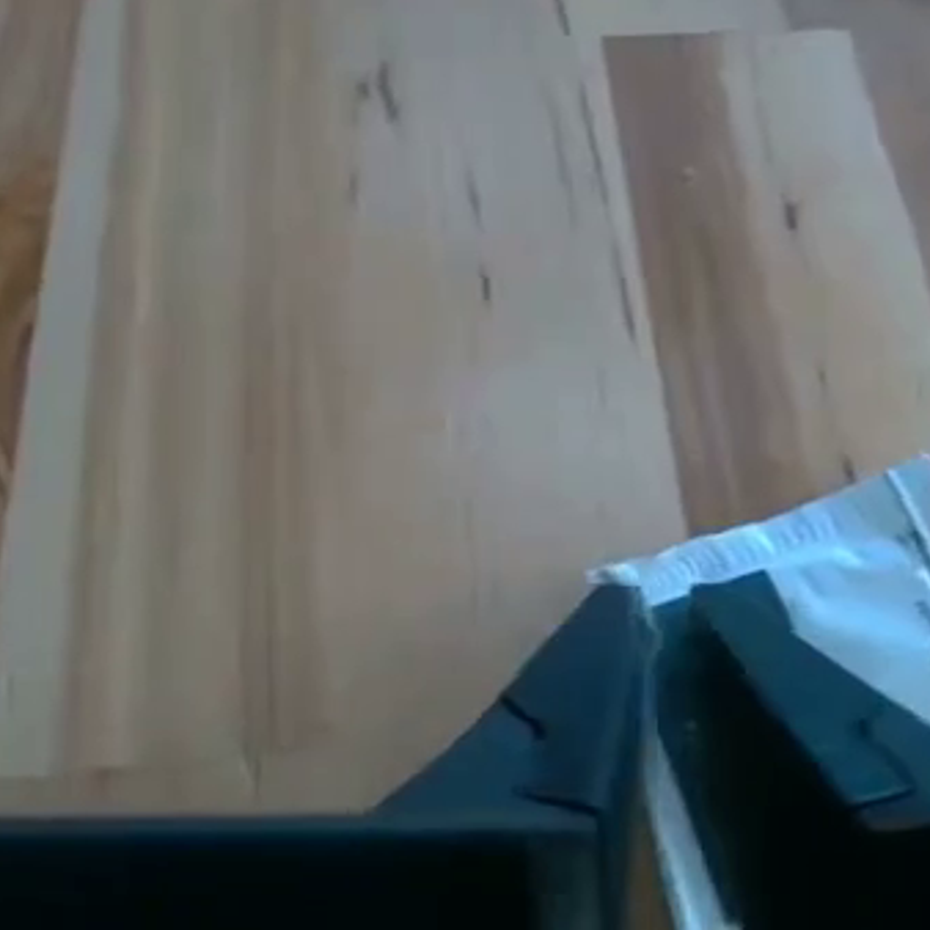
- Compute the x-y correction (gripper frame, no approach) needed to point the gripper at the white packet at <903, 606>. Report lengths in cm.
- right by 2.3cm, then up by 0.9cm
